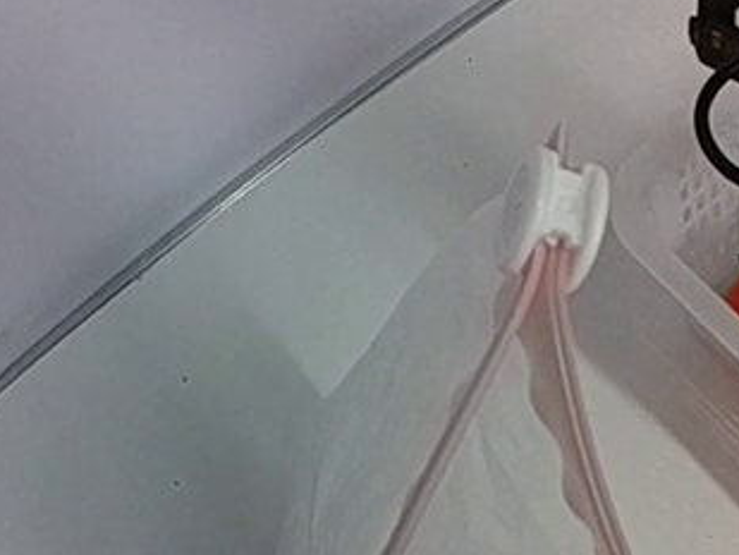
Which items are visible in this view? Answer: A white clip-like piece with two pinkish strands, a thin translucent white sheet or bag, part of a pale container and part of a black object are visible.
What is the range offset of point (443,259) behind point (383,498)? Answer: 6.6 centimeters
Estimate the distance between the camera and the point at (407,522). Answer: 39.0 centimeters
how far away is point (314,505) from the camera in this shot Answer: 41.1 centimeters
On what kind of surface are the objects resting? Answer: A plain, pale, smooth surface.
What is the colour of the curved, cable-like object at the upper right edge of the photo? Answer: The curved, cable-like object is black.
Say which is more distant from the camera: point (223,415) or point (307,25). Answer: Point (307,25)
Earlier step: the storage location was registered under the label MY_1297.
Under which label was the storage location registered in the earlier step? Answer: MY_1297
